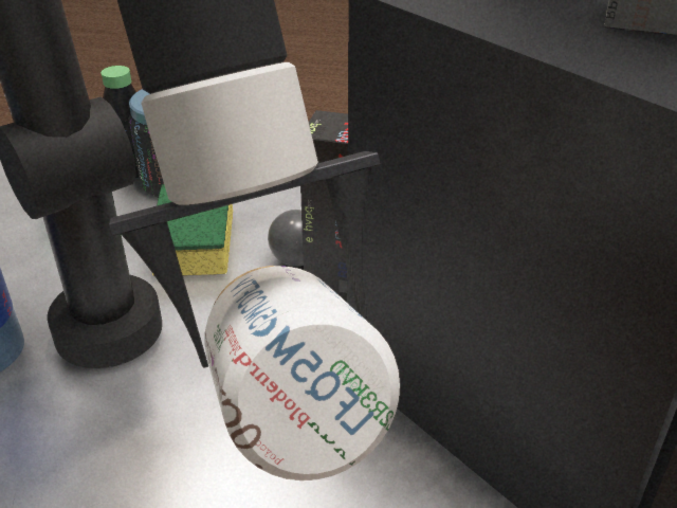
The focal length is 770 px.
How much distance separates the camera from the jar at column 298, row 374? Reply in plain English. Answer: 32.3 cm.
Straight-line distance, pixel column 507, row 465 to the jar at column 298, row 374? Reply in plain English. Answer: Roughly 26.2 cm in a straight line.
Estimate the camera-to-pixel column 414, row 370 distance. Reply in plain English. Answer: Close to 57.2 cm.
